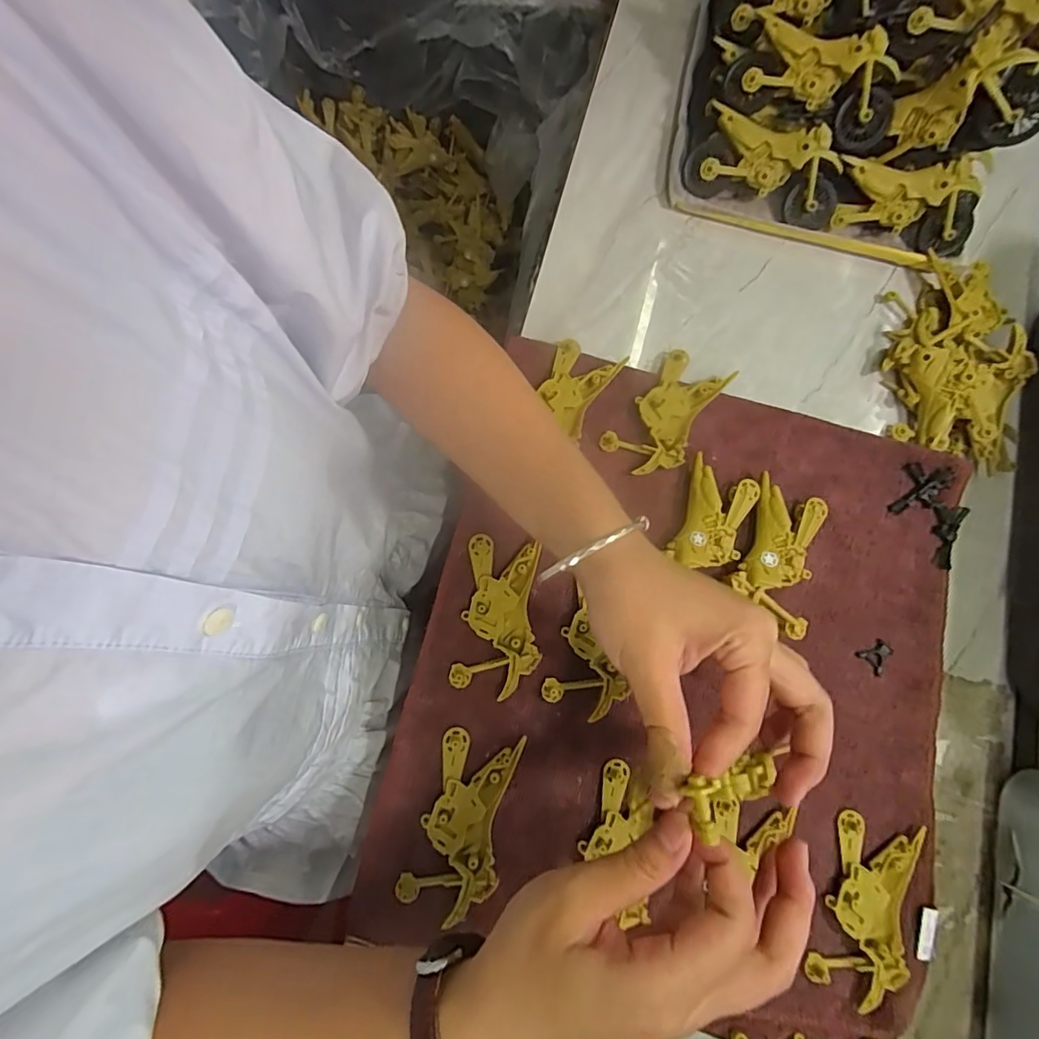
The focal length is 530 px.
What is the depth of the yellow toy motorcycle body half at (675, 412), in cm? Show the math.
Opposite edges: (712, 378), (634, 475)
Real span ≈ 8.9 cm
Apparent span = √((712 - 634)² + (475 - 378)²) = 124 px
Distance from the camera = focal length × real span / apparent span = 530 × 8.9 / 124 = 38.0 cm
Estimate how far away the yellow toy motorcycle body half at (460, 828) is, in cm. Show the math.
Opposite edges: (504, 747), (444, 931)
Real span ≈ 11.4 cm
Apparent span = √((504 - 444)² + (931 - 747)²) = 194 px
Distance from the camera = focal length × real span / apparent span = 530 × 11.4 / 194 = 31.1 cm
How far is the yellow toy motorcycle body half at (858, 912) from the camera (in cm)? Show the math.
Opposite edges: (901, 834), (860, 1015)
Real span ≈ 11.4 cm
Apparent span = √((901 - 860)² + (1015 - 834)²) = 186 px
Distance from the camera = focal length × real span / apparent span = 530 × 11.4 / 186 = 32.5 cm
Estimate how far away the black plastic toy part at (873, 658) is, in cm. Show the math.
Opposite edges: (857, 650), (881, 675)
Real span ≈ 2.4 cm
Apparent span = √((881 - 857)² + (675 - 650)²) = 35 px
Distance from the camera = focal length × real span / apparent span = 530 × 2.4 / 35 = 36.3 cm
